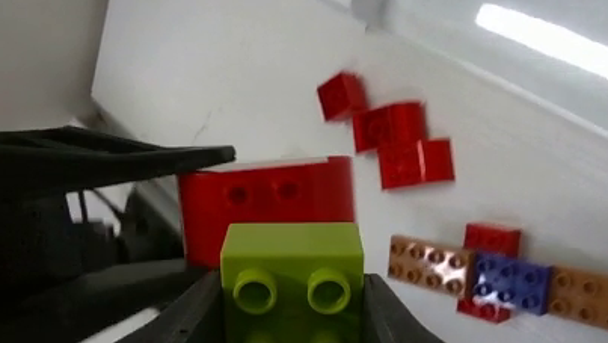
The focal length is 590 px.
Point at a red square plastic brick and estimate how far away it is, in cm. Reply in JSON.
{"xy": [343, 91], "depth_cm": 47.3}
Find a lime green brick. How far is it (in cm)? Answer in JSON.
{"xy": [293, 278], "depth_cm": 13.1}
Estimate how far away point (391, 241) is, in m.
0.429
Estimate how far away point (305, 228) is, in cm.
14.3
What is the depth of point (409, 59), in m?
0.450
